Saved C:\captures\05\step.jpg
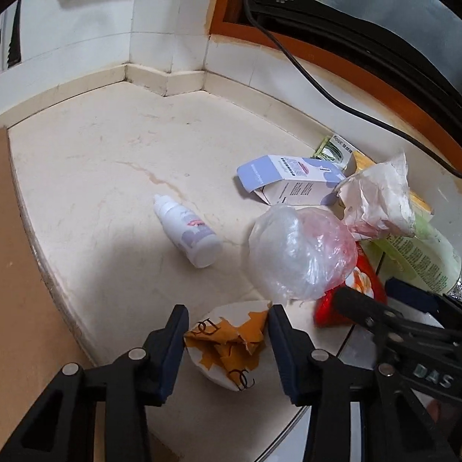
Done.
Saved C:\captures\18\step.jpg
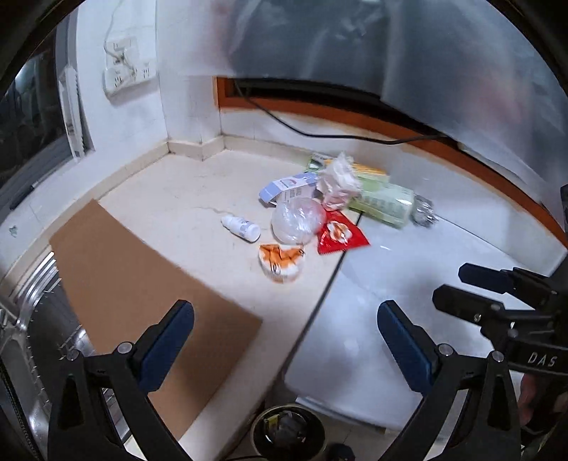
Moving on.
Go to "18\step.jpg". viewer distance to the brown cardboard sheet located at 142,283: 24 cm
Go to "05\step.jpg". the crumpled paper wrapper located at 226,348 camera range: 10 cm
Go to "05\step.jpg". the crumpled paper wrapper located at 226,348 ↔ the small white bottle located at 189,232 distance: 7 cm
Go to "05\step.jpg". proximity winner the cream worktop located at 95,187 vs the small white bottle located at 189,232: the small white bottle
